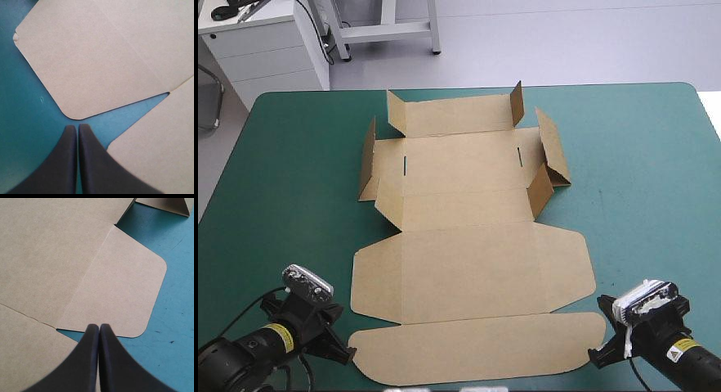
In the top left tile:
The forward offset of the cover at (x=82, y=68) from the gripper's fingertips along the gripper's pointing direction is 10.6 cm.
